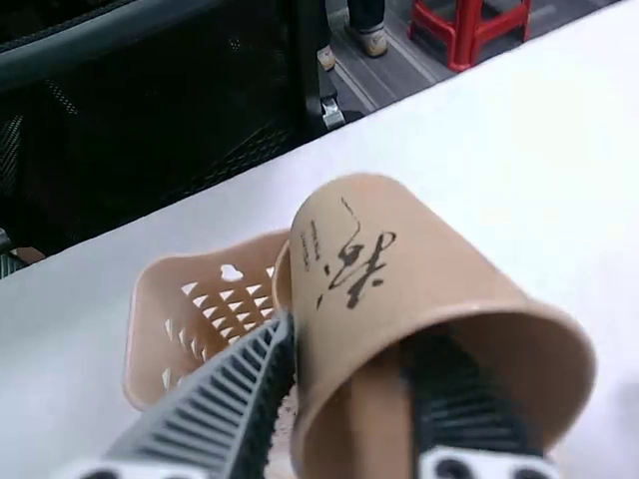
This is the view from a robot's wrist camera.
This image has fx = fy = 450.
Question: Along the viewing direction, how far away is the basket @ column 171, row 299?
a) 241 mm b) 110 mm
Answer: a)

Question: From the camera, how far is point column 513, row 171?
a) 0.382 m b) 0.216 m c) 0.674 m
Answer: a)

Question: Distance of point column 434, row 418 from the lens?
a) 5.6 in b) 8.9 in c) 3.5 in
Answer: c)

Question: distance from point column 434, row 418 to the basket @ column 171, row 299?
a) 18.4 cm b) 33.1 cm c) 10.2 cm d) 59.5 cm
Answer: a)

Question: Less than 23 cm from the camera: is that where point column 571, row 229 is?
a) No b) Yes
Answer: a)

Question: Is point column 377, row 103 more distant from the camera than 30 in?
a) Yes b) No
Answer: a)

